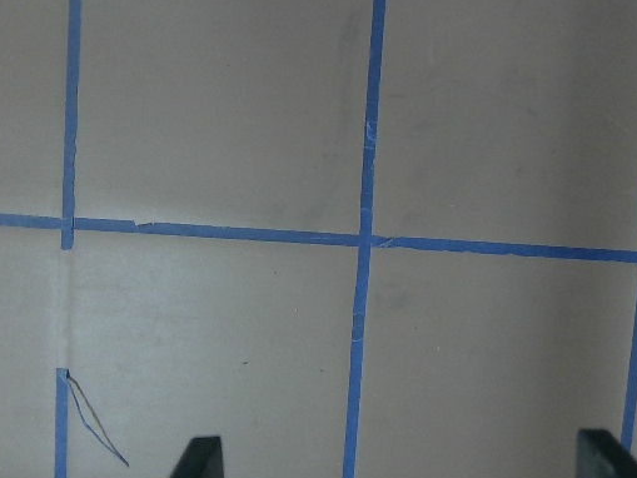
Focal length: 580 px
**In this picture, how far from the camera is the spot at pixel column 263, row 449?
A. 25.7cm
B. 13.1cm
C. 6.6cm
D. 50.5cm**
D

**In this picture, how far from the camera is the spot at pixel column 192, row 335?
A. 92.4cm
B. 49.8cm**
B

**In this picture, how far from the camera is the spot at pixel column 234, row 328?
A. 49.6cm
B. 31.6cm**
A

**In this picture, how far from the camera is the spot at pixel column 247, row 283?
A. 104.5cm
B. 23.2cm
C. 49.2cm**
C

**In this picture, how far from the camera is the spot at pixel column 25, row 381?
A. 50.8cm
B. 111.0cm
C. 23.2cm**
A

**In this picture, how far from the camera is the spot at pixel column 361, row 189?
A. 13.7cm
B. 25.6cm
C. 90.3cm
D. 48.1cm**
D

